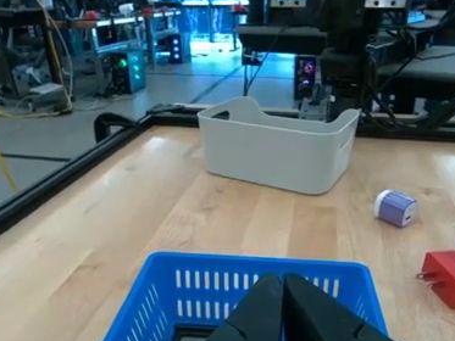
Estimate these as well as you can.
Query: Determine the physical width of the small purple charger. I need it in meters.
Result: 0.045 m
Query: What depth would a depth sensor at the camera report for the blue slatted plastic basket (meters)?
Result: 0.288 m
Query: What distance separates the small purple charger from the camera (meters)?
Result: 0.424 m
